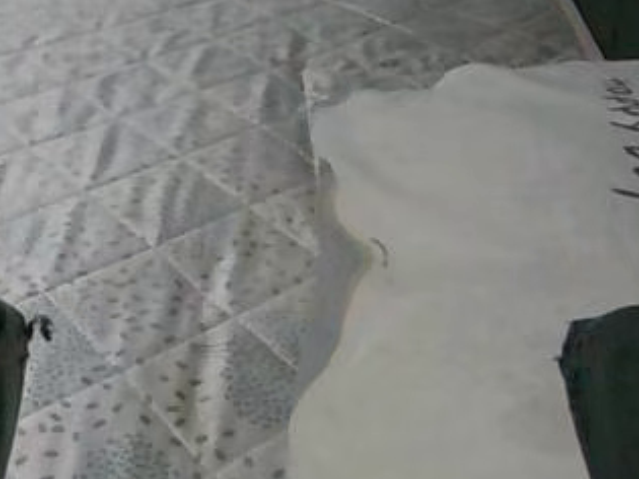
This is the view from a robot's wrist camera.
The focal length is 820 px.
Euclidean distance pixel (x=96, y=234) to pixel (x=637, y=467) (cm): 60.2
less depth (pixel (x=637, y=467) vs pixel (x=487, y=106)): pixel (x=637, y=467)
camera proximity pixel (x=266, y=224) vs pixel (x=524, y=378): pixel (x=524, y=378)
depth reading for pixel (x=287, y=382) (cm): 54.9
